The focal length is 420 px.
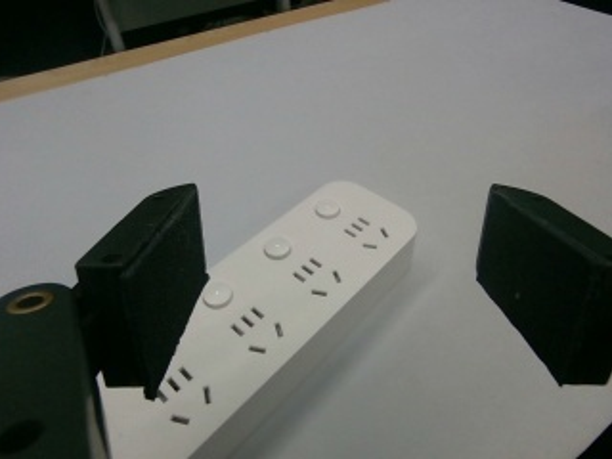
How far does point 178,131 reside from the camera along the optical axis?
14.65 inches

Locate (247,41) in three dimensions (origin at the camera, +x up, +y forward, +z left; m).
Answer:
(0.235, 0.515, 0.072)

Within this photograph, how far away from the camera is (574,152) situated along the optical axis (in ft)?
1.10

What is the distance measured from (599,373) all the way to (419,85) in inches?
15.41

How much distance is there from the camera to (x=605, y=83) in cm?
41.8

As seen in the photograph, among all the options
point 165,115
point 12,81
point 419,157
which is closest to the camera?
point 419,157

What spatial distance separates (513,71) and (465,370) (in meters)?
0.37

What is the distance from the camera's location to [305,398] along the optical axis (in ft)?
0.65

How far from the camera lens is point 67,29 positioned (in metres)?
1.49

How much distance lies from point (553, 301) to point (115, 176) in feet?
1.05

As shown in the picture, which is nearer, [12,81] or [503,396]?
[503,396]

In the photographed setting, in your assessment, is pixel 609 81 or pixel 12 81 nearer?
pixel 609 81

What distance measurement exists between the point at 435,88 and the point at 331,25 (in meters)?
0.21

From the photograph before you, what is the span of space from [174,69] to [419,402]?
1.390 ft

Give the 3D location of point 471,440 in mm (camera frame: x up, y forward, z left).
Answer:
(-95, 183, -74)

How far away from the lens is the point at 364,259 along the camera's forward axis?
0.22 meters

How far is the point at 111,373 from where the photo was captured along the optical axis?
7.9 cm

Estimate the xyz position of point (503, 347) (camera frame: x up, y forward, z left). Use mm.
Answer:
(-62, 215, -104)

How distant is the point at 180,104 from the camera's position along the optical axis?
406mm

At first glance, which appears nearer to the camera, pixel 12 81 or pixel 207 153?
pixel 207 153

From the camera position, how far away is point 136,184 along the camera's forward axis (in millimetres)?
319

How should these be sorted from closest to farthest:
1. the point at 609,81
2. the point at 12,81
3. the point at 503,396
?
the point at 503,396 → the point at 609,81 → the point at 12,81

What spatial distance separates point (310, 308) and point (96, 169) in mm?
233
